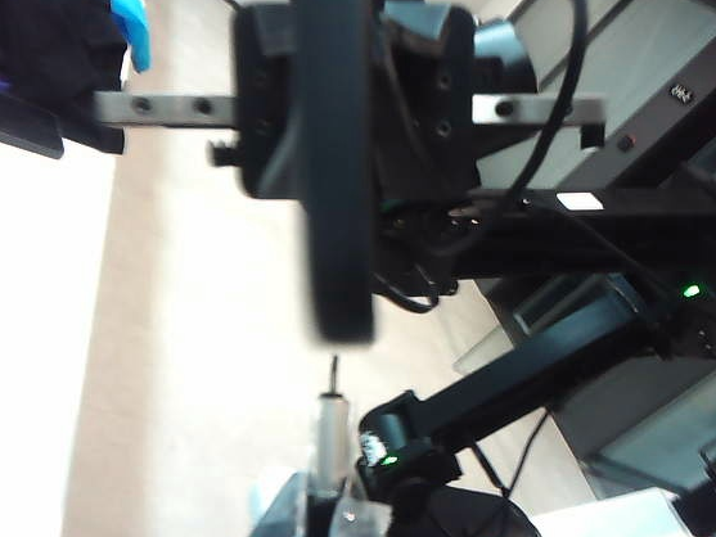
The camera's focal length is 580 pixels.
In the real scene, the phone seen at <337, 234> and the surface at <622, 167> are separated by 3.55 metres, point to point.
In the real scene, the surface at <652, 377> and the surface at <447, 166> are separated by 3.03 metres, point to point.
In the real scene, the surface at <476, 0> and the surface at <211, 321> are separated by 3.49 metres, point to point.
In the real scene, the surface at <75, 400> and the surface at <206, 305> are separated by 1.53 metres, point to point.
